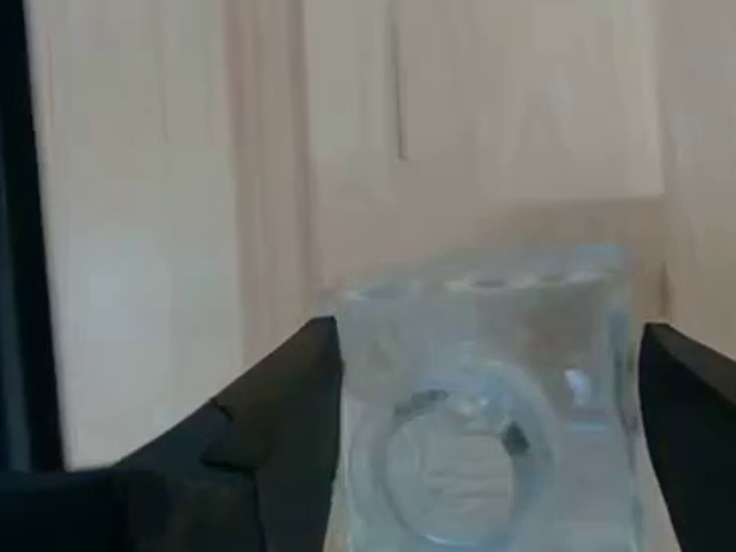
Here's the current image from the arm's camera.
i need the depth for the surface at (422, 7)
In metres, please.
0.167m.
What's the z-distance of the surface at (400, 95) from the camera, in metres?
0.172m.
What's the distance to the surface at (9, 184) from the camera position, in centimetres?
21.6cm.
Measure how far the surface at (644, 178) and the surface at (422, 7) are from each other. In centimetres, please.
7.2cm.
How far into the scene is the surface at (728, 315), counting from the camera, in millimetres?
150mm.
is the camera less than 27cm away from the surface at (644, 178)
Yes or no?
Yes.
